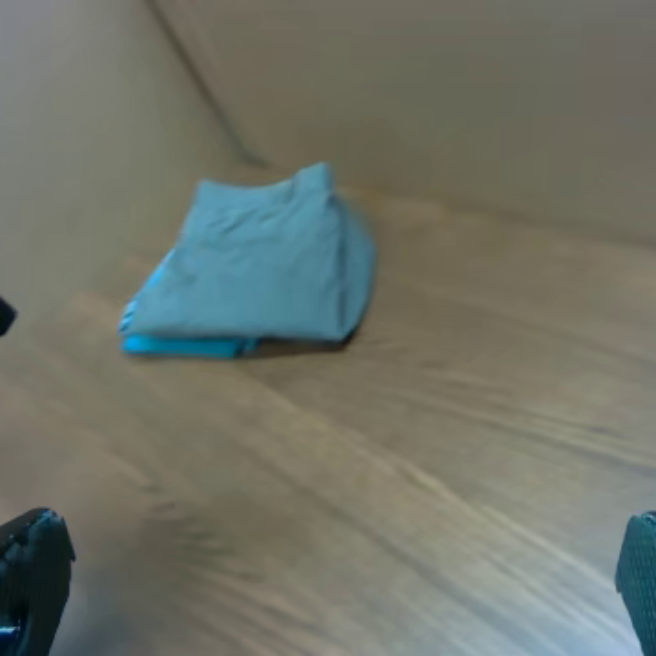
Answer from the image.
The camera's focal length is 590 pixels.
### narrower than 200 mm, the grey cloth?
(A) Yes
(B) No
(B) No

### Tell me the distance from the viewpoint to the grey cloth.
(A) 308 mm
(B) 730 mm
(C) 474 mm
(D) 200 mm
(B) 730 mm

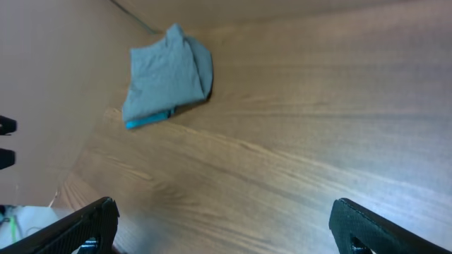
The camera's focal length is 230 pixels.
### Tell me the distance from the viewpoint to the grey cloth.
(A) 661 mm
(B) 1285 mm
(A) 661 mm

